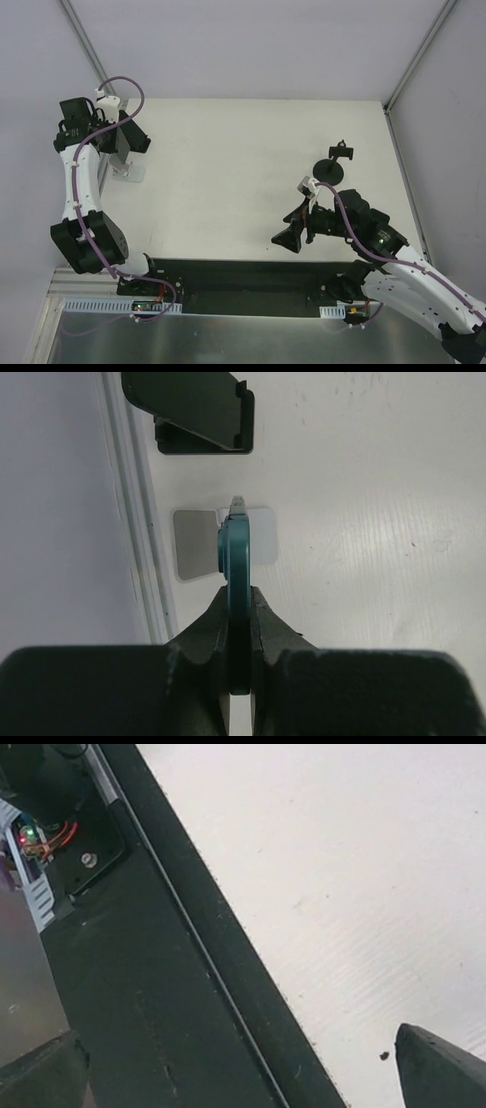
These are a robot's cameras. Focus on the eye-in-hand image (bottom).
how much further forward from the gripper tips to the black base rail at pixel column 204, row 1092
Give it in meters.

~0.09 m

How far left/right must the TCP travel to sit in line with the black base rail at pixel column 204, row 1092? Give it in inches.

Left 1 in

